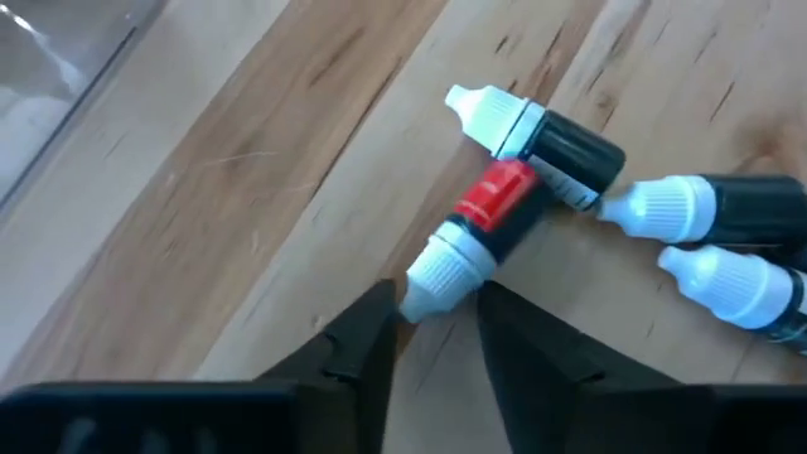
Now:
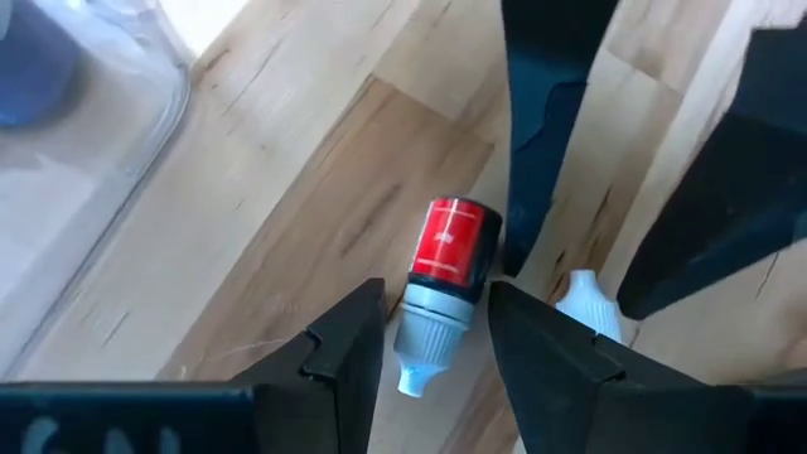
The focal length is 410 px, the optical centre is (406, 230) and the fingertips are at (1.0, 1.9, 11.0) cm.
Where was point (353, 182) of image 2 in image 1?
[322, 27]
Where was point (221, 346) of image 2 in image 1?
[203, 158]
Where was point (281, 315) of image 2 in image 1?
[256, 133]
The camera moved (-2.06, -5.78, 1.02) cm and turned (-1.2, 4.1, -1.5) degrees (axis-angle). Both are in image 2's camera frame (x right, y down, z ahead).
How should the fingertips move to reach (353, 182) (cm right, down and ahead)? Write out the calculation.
Match in image 1: (322, 27)
Lens distortion: small
Corrected for the turn = (322, 27) rotated by (1.2, -4.1, 1.5) degrees = (295, 10)
Shift in y = 10 - 182 = -172 px
Pixels from centre = 10 - 230 = -220 px
Depth = (focal length · move down - pixels from centre · move ahead) / shift = (410 · (-5.78) - (-220) · 1.02) / (-172) = (-2369.8 - (-224.4)) / (-172) = -2145.4 / (-172) = 12.5 cm
Right of the camera = (x - centre x) · depth / focal length = (353 - 406) · 12.5 / 410 = -1.6 cm
Down from the camera = (y - centre y) · depth / focal length = (182 - 230) · 12.5 / 410 = -1.5 cm
From the fingertips = (right, down, depth) - fingertips = (-1.6, -1.5, 12.5) - (1.0, 1.9, 11.0) = (-2.6, -3.4, 1.5) cm
Is that point where the fingertips would close? no
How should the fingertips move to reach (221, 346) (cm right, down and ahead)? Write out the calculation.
Match in image 1: (203, 158)
Lens distortion: small
Corrected for the turn = (203, 158) rotated by (1.2, -4.1, 1.5) degrees = (166, 140)
Shift in y = 140 - 346 = -206 px
Pixels from centre = 140 - 230 = -90 px
Depth = (focal length · move down - pixels from centre · move ahead) / shift = (410 · (-5.78) - (-90) · 1.02) / (-206) = (-2369.8 - (-91.8)) / (-206) = -2278 / (-206) = 11.1 cm
Right of the camera = (x - centre x) · depth / focal length = (221 - 406) · 11.1 / 410 = -5.0 cm
Down from the camera = (y - centre y) · depth / focal length = (346 - 230) · 11.1 / 410 = 3.1 cm
From the fingertips = (right, down, depth) - fingertips = (-5.0, 3.1, 11.1) - (1.0, 1.9, 11.0) = (-6.0, 1.2, 0.1) cm
Is that point where the fingertips would close? no
